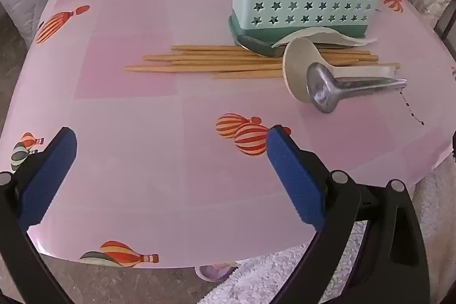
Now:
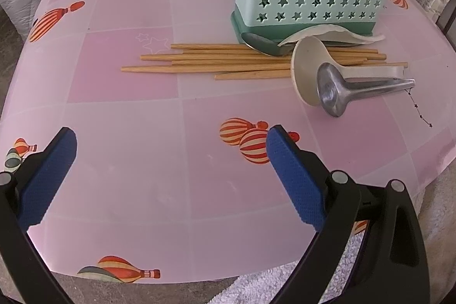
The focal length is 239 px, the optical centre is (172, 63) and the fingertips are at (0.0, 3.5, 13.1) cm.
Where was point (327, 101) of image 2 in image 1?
[319, 99]
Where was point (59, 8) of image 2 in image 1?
[65, 12]
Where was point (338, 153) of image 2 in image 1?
[328, 147]
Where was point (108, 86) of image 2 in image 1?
[111, 85]
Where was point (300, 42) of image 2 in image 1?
[291, 43]
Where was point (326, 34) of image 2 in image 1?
[315, 36]
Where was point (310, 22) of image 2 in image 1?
[303, 25]
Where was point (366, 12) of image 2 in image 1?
[358, 15]
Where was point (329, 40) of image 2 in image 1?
[321, 42]
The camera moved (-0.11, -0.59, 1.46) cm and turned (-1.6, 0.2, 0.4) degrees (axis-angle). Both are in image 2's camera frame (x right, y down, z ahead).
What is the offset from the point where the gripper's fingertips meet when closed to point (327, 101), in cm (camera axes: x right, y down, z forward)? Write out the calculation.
Match in image 1: (319, 99)
Lens distortion: too large to triangulate
Depth ≈ 15.1 cm
Right of the camera ≈ 11.8 cm
Down from the camera ≈ 2.8 cm
From the fingertips = (right, down, depth) - fingertips = (11.8, 2.8, 15.1) - (0.0, 3.5, 13.1) = (11.8, -0.7, 2.0) cm
Between the fingers? no
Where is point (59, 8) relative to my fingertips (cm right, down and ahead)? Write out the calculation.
Match in image 1: (65, 12)
Lens distortion: too large to triangulate
Depth ≈ 31.0 cm
Right of the camera ≈ -16.2 cm
Down from the camera ≈ -7.9 cm
From the fingertips = (right, down, depth) - fingertips = (-16.2, -7.9, 31.0) - (0.0, 3.5, 13.1) = (-16.2, -11.4, 17.9) cm
Between the fingers? no
